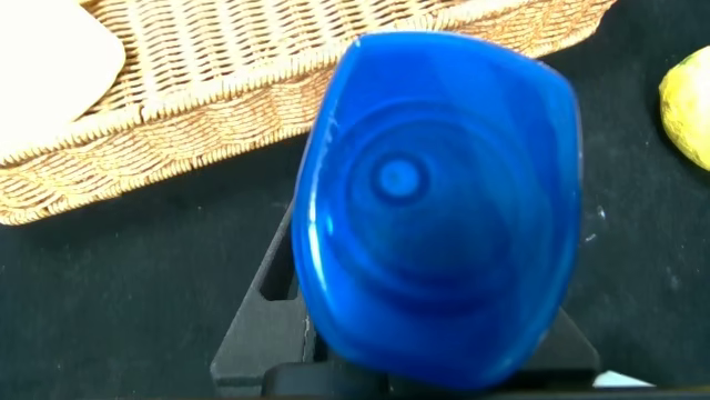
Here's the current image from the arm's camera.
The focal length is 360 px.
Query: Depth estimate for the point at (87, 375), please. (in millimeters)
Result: 189 mm
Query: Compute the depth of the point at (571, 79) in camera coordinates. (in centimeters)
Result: 22.0 cm
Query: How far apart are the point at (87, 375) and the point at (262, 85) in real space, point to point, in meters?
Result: 0.179 m
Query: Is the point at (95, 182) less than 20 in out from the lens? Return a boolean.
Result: true
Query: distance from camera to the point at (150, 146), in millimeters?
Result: 177 mm
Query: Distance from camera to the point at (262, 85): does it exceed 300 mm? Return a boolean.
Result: false
